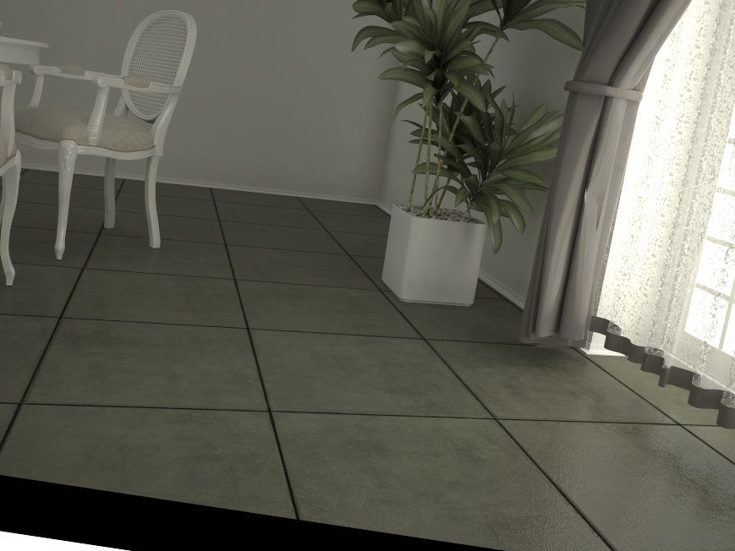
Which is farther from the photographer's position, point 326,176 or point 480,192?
point 326,176

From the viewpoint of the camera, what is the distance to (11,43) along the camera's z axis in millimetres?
2448

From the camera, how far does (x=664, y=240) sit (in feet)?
7.61

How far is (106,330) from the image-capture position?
7.47ft

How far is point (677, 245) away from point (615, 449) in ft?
2.14

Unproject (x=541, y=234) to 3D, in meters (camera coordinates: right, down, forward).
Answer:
(0.57, -0.14, 2.47)

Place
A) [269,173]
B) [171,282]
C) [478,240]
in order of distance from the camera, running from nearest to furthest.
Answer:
[171,282]
[478,240]
[269,173]

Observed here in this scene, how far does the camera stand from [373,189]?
18.2 ft

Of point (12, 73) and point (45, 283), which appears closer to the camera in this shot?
point (12, 73)

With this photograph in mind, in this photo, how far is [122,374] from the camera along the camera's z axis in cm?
199

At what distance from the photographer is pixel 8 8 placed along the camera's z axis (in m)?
4.62

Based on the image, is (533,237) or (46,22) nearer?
(533,237)

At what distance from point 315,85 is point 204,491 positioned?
13.5ft

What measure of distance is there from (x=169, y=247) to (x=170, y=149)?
1.93 metres

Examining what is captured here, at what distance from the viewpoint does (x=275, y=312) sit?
2.69m

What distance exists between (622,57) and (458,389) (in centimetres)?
112

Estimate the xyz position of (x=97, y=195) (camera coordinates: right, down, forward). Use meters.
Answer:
(-1.59, -0.47, 4.33)

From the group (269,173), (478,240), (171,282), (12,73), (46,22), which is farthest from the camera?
(269,173)

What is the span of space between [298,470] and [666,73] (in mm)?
1630

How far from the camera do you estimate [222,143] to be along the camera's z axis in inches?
204

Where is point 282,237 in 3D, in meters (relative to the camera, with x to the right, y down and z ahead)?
(-0.45, -0.20, 3.94)

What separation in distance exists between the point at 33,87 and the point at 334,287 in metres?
2.94

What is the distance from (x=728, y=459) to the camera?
2.05m
